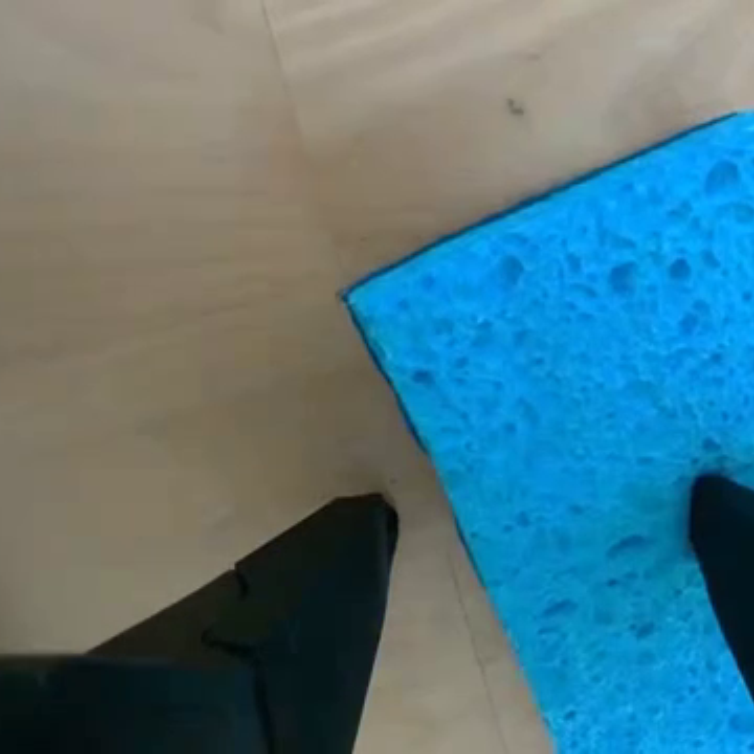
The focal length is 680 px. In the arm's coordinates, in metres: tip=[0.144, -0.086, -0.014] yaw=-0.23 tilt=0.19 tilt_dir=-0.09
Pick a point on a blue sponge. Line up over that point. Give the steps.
Blue sponge: pixel (625, 398)
Going straight down, the gripper lands at: (537, 502)
Offset right in the image ~ 0.011 m
Offset up in the image ~ 0.020 m
Image right, in the arm's axes = (cos(yaw), sin(yaw)) = (cos(-0.23), sin(-0.23)) = (0.974, -0.228)
Image up, in the arm's axes = (-sin(yaw), cos(yaw)) = (0.228, 0.974)
Move = offset right * image right + offset up * image up = 0.011 * (0.974, -0.228) + 0.020 * (0.228, 0.974) = (0.015, 0.017) m
Target = tip + move = (0.144, -0.086) + (0.015, 0.017) = (0.159, -0.069) m
Length of the move = sqrt(0.015**2 + 0.017**2) = 0.023 m
Lined up before the move (within 0.02 m)? 0.023 >= 0.02, so no
